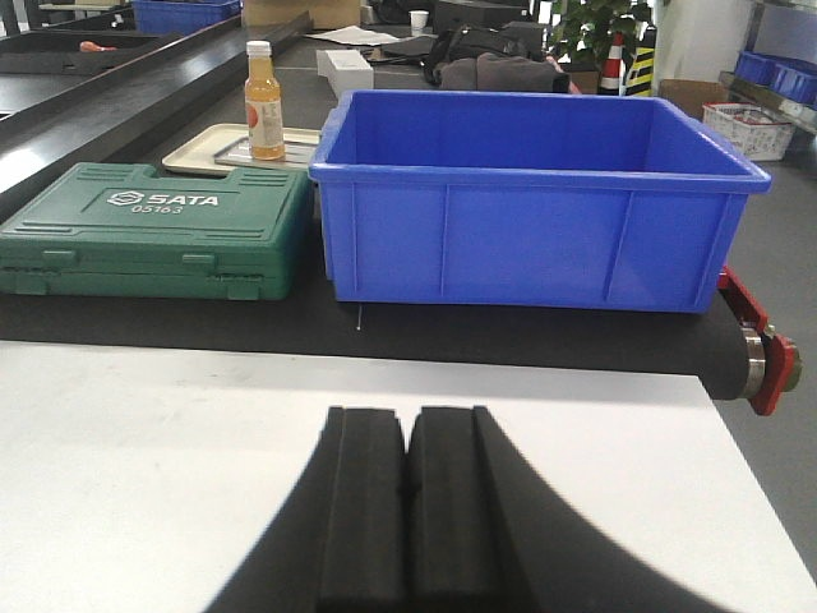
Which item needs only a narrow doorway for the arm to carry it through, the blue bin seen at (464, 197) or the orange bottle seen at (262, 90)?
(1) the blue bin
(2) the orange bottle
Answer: 2
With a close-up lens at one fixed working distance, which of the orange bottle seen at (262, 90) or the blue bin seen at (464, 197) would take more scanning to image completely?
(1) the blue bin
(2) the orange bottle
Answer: 1
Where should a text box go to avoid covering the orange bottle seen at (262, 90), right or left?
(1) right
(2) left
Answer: 1
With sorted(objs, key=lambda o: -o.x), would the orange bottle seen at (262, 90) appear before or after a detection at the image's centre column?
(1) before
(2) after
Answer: 2
